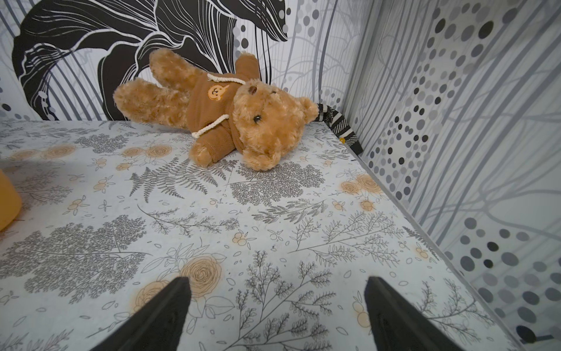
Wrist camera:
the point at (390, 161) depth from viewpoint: 0.40m
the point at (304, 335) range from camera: 0.16m
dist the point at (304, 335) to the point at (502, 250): 0.26m
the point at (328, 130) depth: 0.47m
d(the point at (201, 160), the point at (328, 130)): 0.30m
